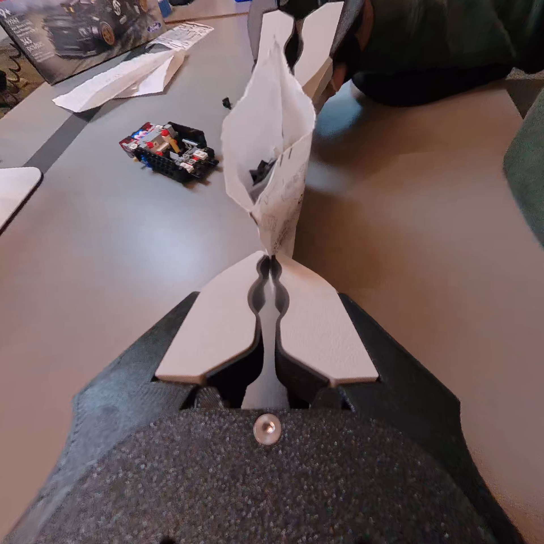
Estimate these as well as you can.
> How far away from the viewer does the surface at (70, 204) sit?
26.4 cm
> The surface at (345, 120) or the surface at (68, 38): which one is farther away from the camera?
the surface at (68, 38)
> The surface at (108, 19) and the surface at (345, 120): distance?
51.0 cm
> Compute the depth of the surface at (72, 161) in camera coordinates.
30.6 cm
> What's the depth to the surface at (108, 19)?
42.7 cm
